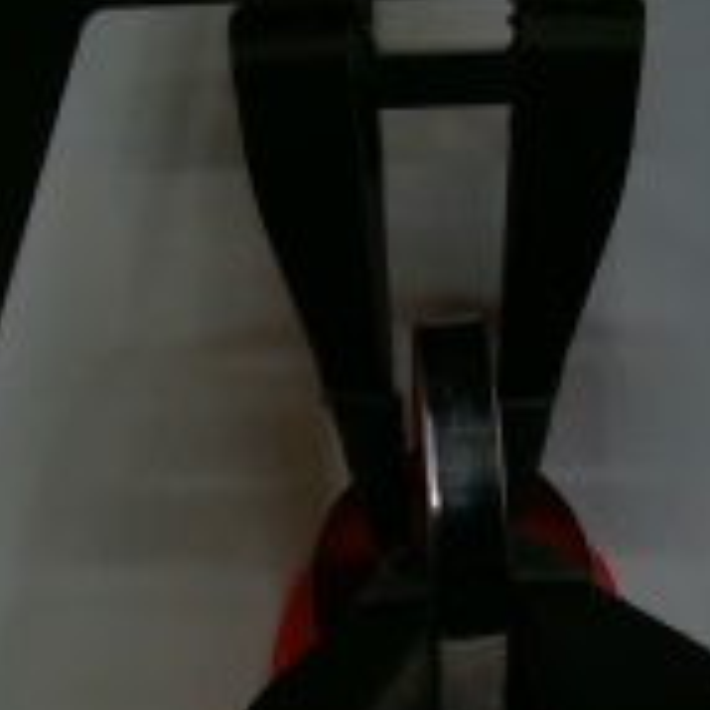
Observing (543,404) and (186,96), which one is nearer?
(543,404)

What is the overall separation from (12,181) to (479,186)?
0.163 metres

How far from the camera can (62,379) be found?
0.243 m

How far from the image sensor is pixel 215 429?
22.7 cm

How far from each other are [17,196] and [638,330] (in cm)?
21.1

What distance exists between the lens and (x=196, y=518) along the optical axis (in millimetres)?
214

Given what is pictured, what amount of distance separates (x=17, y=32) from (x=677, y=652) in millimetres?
320

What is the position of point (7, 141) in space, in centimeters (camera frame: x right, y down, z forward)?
(-12.5, -5.7, 29.9)

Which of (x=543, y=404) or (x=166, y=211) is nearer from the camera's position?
(x=543, y=404)

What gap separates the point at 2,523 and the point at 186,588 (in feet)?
0.188

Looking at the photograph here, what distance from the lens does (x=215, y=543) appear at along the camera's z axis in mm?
210

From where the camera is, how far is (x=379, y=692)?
0.085 metres

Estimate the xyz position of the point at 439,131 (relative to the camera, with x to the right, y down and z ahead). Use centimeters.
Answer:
(2.9, -5.7, 27.2)

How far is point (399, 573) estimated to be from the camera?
11.6cm

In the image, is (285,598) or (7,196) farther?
(7,196)

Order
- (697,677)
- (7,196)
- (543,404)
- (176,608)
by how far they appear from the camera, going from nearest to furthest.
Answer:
(697,677), (543,404), (176,608), (7,196)

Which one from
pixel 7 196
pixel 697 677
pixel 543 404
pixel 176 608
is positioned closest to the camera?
pixel 697 677

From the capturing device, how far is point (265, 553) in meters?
0.206

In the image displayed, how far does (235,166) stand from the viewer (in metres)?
0.277

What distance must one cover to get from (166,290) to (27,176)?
7.1cm

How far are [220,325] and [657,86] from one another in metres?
0.161

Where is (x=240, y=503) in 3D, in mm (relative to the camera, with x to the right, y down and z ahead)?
(-31, 31, 214)

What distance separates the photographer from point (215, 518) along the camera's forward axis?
0.699 ft
